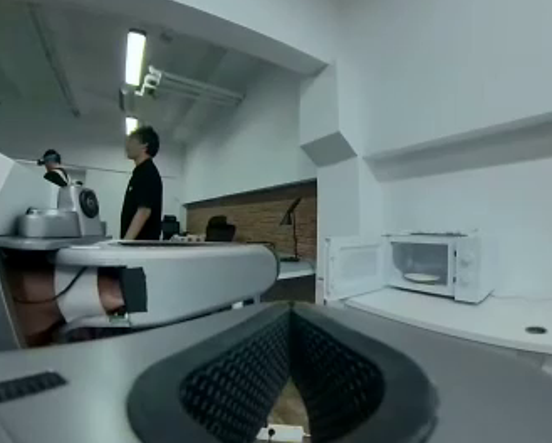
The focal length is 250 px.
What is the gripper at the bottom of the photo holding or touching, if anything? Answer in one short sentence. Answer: The gripper doesn't appear to be holding anything.
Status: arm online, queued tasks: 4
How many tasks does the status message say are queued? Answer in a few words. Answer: 4 tasks
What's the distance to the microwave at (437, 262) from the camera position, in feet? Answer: 3.8
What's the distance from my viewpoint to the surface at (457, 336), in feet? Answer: 2.1
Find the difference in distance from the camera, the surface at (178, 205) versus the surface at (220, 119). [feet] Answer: 7.1
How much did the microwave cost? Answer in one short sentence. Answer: I can't tell the microwave's price from the photo.
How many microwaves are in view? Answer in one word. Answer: One
